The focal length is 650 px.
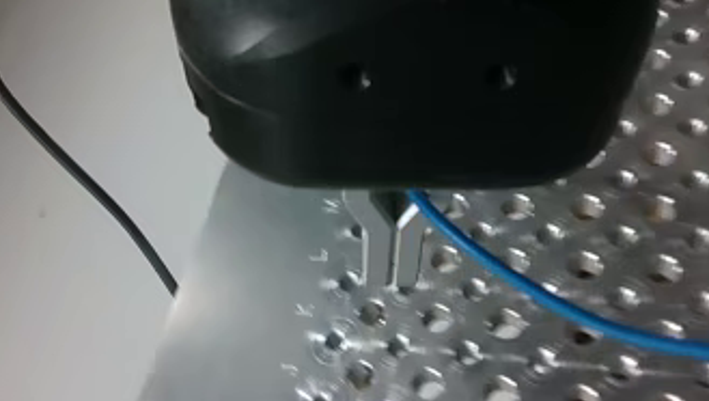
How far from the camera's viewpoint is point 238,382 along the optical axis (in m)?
0.200

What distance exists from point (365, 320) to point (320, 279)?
23 millimetres

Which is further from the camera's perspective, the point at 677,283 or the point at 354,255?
the point at 354,255

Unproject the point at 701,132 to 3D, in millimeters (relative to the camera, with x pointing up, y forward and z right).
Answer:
(21, 205, 106)

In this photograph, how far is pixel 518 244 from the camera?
20.0 centimetres

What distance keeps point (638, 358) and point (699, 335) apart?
16mm

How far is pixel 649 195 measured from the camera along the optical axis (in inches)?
7.79

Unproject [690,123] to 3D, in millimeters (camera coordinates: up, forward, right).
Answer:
(24, 208, 104)

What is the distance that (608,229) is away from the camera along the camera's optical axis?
19.5cm

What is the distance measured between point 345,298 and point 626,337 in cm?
8.2

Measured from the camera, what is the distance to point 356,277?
0.688 feet

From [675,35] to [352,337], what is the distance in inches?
5.92

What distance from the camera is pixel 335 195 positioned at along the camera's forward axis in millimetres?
233

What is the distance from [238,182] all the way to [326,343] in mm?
79

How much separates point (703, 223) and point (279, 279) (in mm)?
129

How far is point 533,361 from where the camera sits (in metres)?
0.178

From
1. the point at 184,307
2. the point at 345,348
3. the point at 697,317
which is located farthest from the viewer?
the point at 184,307

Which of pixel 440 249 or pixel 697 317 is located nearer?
pixel 697 317

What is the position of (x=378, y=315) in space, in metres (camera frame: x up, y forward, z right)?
(-0.035, 0.200, 0.007)

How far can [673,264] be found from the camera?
7.23 inches

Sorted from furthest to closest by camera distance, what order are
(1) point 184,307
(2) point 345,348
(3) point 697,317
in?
(1) point 184,307, (2) point 345,348, (3) point 697,317

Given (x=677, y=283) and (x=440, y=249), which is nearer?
(x=677, y=283)

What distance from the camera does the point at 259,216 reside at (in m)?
0.236
